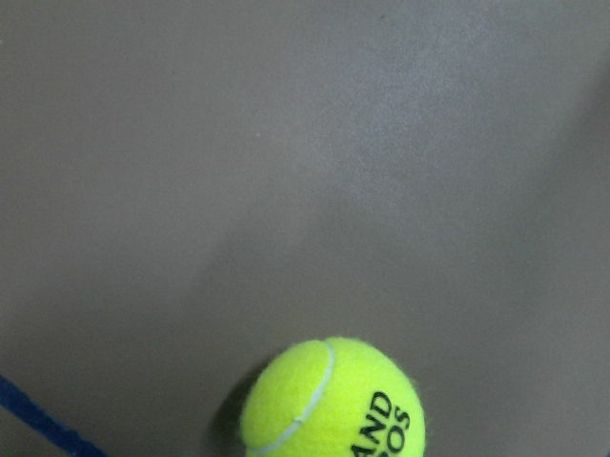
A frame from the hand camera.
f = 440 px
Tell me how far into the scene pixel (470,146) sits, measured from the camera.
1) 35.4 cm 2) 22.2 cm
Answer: 2) 22.2 cm
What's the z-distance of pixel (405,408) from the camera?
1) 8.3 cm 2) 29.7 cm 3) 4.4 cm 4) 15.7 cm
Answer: 4) 15.7 cm
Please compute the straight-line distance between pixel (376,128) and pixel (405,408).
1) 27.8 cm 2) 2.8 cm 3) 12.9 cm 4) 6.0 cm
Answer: 3) 12.9 cm
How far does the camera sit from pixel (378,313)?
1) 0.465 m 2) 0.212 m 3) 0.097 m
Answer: 2) 0.212 m
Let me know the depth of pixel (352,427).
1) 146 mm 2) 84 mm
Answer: 1) 146 mm
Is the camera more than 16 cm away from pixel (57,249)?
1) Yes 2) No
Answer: 1) Yes
